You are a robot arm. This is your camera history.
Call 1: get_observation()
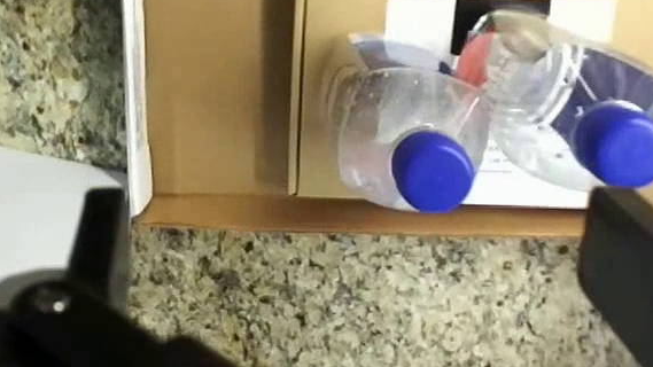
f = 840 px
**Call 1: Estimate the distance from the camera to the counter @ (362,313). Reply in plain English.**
Along the camera's viewing axis, the counter @ (362,313) is 592 mm out.

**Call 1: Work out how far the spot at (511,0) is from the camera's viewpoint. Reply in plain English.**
From the lens, the spot at (511,0) is about 499 mm away.

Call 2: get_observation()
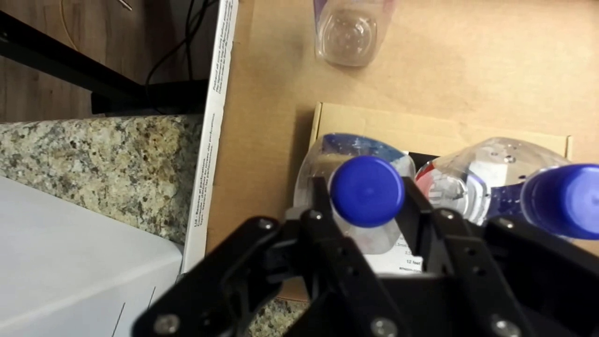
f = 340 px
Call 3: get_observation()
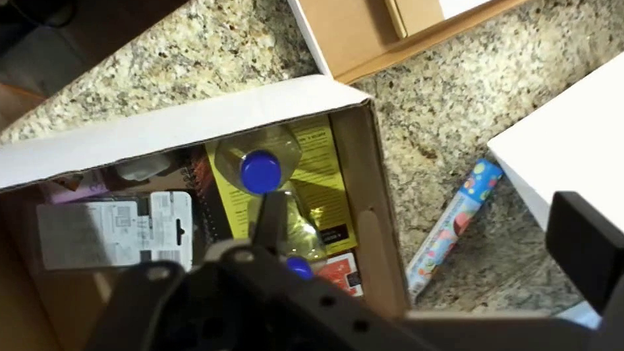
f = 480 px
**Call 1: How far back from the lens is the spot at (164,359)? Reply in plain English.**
The distance from the camera to the spot at (164,359) is 96 mm.

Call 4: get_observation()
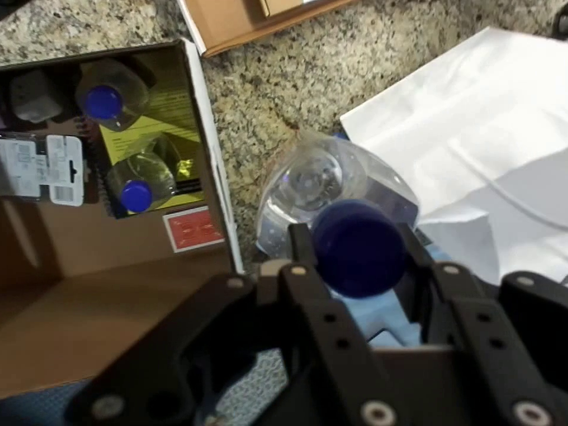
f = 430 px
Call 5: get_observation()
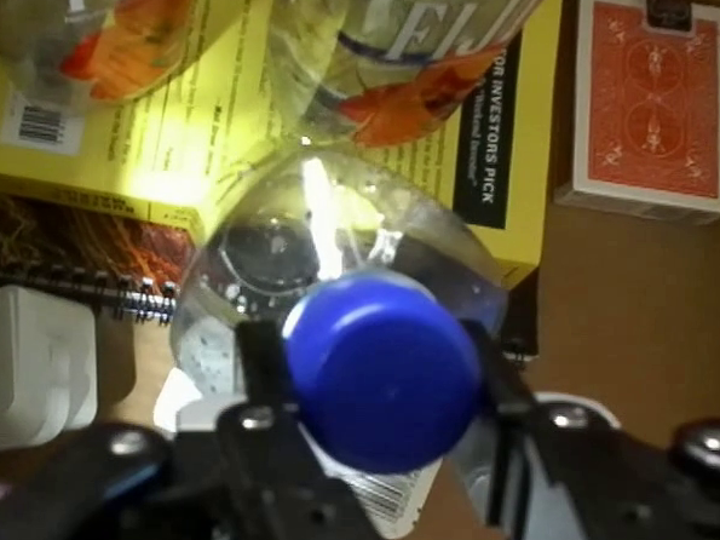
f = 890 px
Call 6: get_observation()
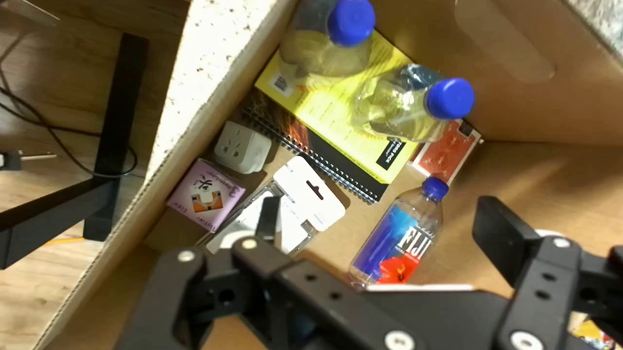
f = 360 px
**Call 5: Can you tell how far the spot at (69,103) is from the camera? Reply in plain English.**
The scene depth at the spot at (69,103) is 285 mm.

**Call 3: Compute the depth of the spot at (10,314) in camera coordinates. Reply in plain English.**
The range from the camera to the spot at (10,314) is 522 mm.

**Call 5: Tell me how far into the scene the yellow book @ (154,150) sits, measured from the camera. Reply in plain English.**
The scene depth at the yellow book @ (154,150) is 302 mm.

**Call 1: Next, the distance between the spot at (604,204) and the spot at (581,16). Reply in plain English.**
Between the spot at (604,204) and the spot at (581,16), the distance is 367 mm.

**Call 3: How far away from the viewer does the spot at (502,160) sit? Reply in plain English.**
The range from the camera to the spot at (502,160) is 548 mm.

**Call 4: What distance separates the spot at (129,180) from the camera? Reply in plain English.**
Seen from the camera, the spot at (129,180) lies at a depth of 469 mm.

